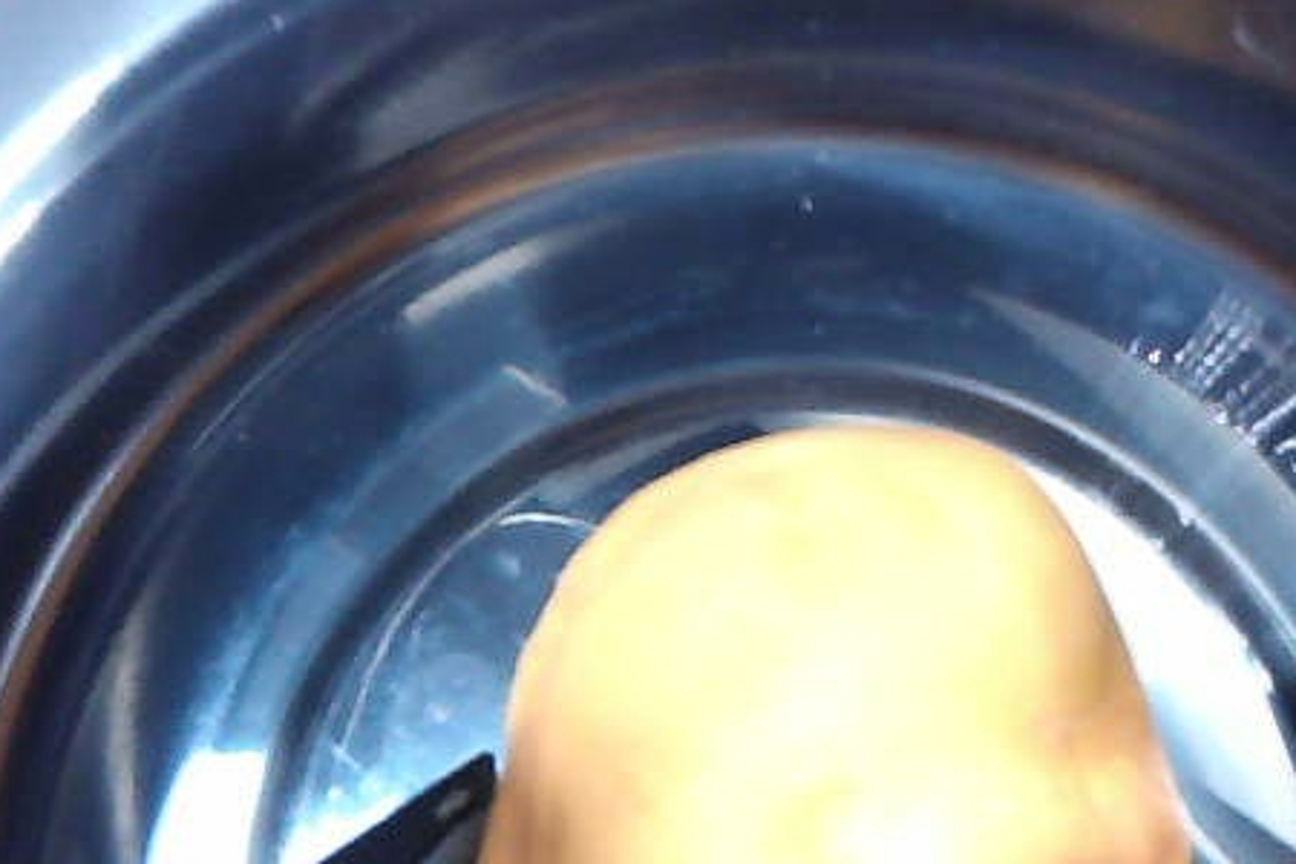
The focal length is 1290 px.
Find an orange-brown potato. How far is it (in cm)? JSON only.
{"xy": [839, 845], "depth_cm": 8.2}
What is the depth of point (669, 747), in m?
0.088
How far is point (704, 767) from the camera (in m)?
0.086
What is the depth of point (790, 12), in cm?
11.9
